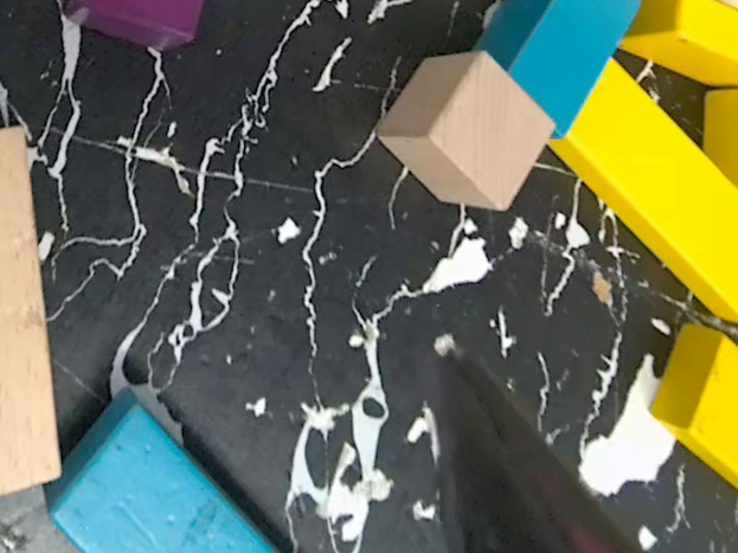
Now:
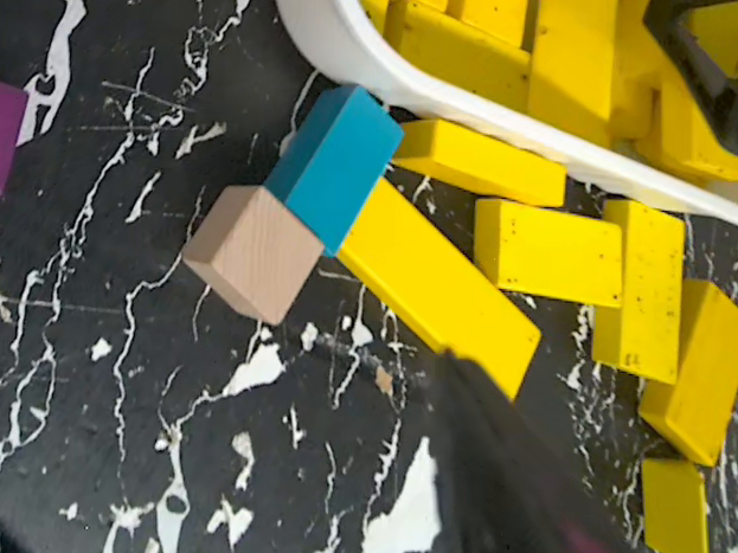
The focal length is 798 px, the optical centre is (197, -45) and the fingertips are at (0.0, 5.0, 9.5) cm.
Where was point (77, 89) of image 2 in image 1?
out of view
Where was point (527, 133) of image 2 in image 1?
out of view
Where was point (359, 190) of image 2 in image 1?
[590, 65]
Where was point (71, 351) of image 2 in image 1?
[256, 230]
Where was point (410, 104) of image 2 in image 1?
out of view
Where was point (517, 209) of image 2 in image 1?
out of view
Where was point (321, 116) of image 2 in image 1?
out of view
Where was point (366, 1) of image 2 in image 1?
out of view
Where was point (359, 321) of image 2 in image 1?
[574, 220]
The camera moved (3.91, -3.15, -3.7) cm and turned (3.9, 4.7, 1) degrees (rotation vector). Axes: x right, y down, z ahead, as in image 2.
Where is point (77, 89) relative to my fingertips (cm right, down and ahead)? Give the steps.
In image 1: out of view, so can't triangulate
Depth ≈ 27.1 cm
Right of the camera ≈ -4.1 cm
Down from the camera ≈ 4.3 cm
From the fingertips = (right, down, depth) − fingertips = (-4.1, 4.3, 27.1) − (0.0, 5.0, 9.5) = (-4.1, -0.7, 17.6) cm
Between the fingers? no
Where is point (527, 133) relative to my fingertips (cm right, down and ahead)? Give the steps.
In image 1: out of view, so can't triangulate
Depth ≈ 25.0 cm
Right of the camera ≈ 10.4 cm
Down from the camera ≈ 5.2 cm
From the fingertips = (right, down, depth) − fingertips = (10.4, 5.2, 25.0) − (0.0, 5.0, 9.5) = (10.4, 0.2, 15.5) cm
Between the fingers? no
